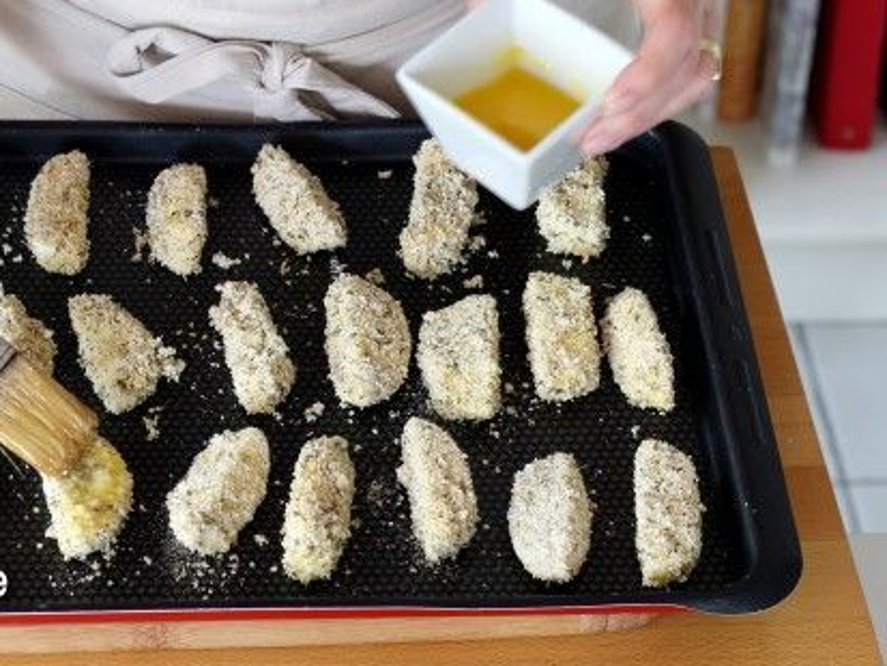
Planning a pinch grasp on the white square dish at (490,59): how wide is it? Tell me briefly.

Just about 0.067 m.

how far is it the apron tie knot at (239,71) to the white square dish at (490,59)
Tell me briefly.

Around 0.138 m, point to point.

